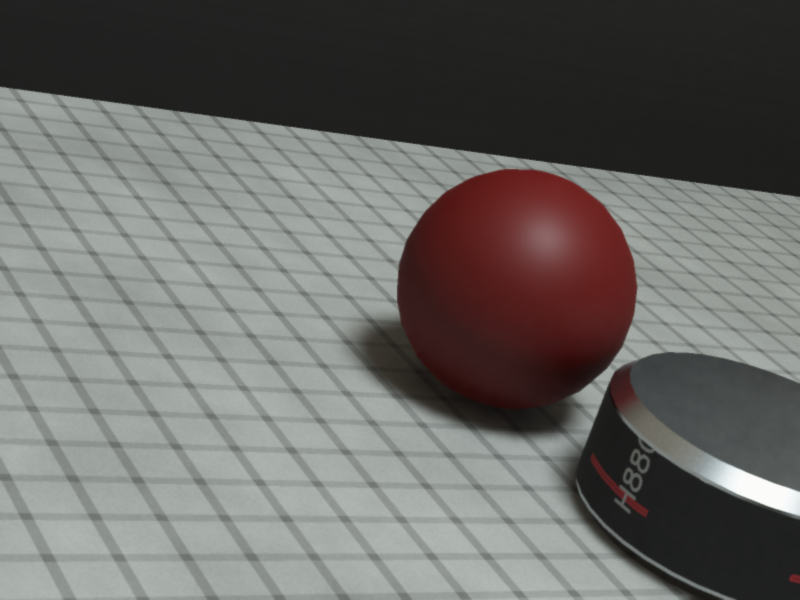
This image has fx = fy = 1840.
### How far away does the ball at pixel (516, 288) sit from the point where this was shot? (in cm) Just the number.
47.8

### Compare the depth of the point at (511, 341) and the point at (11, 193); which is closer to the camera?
point at (511, 341)

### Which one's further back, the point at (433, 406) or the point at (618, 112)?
point at (618, 112)

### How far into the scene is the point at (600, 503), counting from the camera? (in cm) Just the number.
46.1

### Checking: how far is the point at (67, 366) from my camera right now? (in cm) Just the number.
46.0

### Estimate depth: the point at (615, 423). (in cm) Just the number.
46.0

